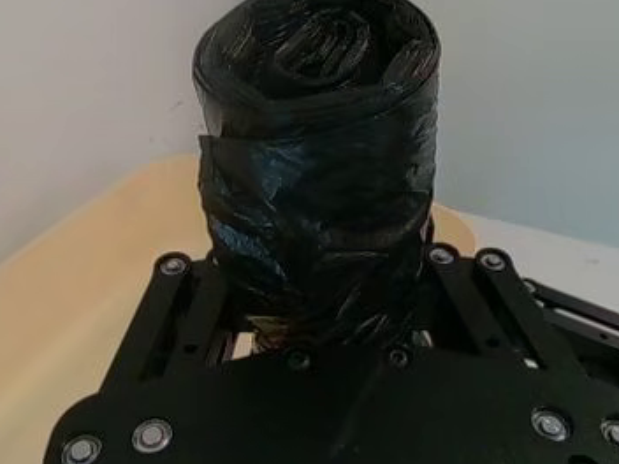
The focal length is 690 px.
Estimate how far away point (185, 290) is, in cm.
15.1
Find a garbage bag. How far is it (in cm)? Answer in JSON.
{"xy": [331, 153], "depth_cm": 12.2}
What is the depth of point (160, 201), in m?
0.56
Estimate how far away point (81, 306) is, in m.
0.49
